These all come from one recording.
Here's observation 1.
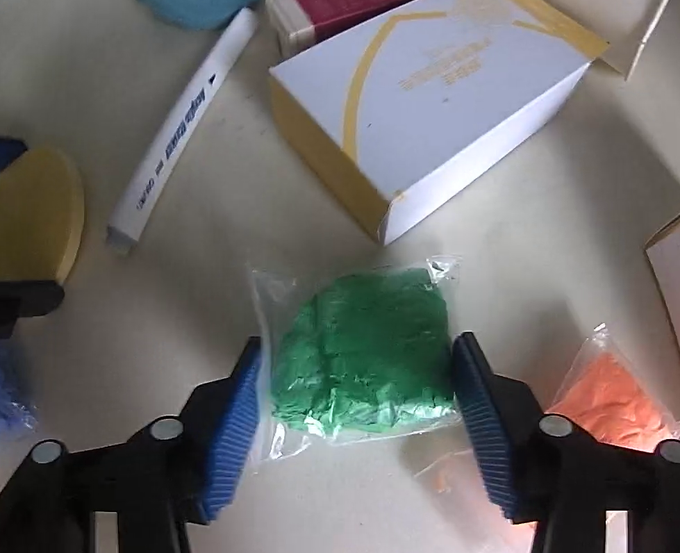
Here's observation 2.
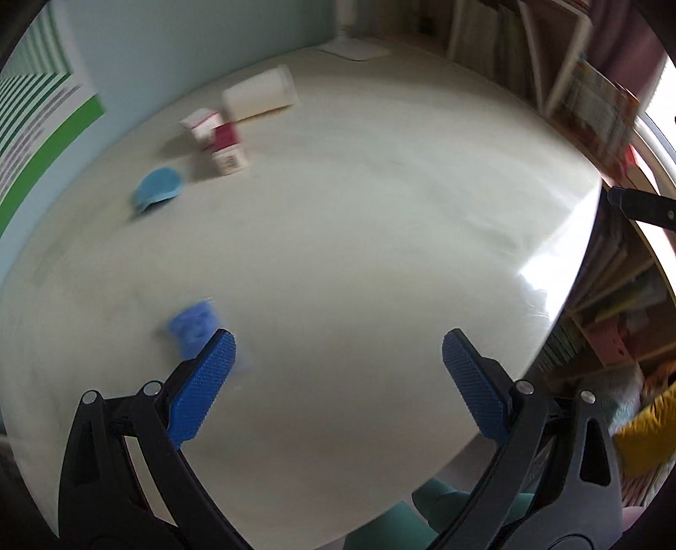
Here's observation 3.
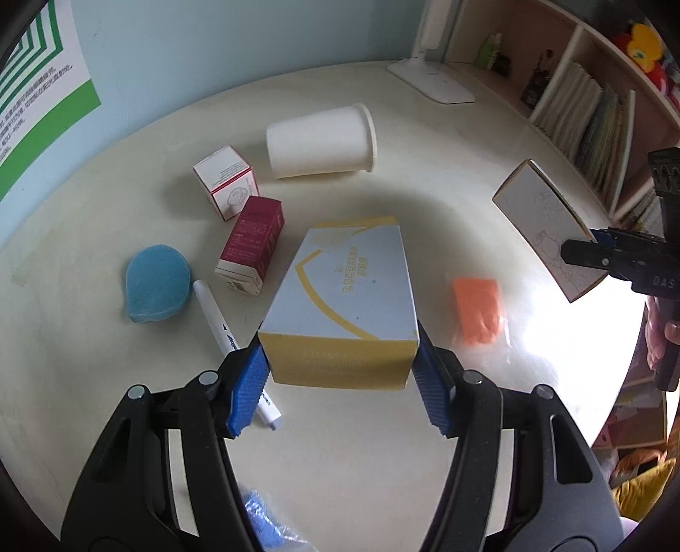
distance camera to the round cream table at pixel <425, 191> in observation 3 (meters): 0.243
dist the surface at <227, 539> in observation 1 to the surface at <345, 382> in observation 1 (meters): 0.066
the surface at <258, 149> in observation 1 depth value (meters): 0.150
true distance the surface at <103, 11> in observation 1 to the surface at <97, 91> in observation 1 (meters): 0.074
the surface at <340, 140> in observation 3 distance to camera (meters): 0.192
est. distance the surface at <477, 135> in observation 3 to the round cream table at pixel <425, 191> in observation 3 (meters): 0.172
